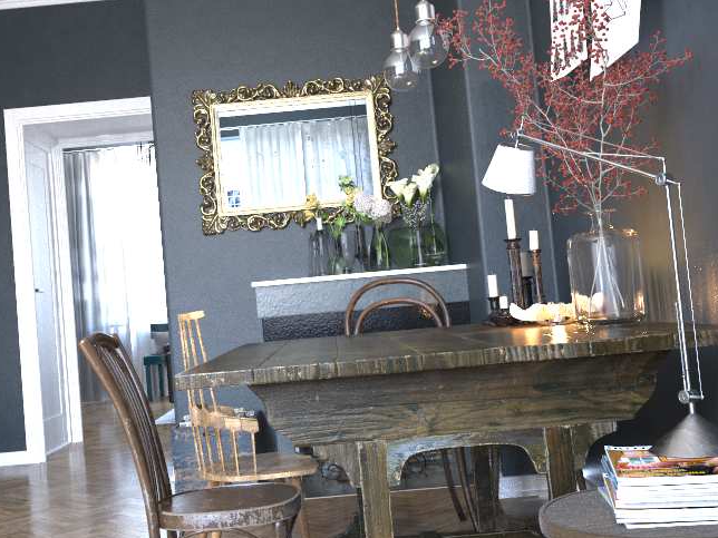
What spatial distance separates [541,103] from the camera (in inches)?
162

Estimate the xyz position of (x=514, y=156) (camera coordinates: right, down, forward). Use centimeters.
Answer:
(32, -23, 207)

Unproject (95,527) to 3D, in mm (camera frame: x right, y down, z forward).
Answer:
(-1094, 1073, 4077)

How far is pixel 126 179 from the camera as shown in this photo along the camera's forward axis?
10810mm

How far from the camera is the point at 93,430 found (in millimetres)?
7841

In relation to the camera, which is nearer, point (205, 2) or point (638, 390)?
point (638, 390)

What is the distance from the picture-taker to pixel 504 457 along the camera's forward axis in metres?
4.08

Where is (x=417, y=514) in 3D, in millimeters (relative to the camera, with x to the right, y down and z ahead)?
(225, 949, 3867)

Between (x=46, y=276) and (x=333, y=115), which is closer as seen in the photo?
(x=333, y=115)

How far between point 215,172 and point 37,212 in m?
2.20

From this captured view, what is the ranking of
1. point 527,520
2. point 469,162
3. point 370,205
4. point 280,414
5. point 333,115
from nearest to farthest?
point 280,414 → point 527,520 → point 469,162 → point 370,205 → point 333,115

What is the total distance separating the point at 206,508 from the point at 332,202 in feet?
10.1

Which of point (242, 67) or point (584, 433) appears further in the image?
point (242, 67)

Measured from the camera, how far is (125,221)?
10.8m

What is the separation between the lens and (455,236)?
487cm

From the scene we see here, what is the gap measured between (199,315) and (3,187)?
394 centimetres

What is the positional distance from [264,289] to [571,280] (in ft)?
7.48

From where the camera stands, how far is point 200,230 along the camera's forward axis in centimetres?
517

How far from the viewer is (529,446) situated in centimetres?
209

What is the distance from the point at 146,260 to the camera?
10.8m

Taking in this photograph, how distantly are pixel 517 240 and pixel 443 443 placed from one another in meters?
1.30

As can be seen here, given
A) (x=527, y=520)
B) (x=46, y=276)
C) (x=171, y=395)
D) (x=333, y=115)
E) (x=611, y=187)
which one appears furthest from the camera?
(x=171, y=395)

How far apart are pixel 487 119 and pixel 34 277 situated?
137 inches
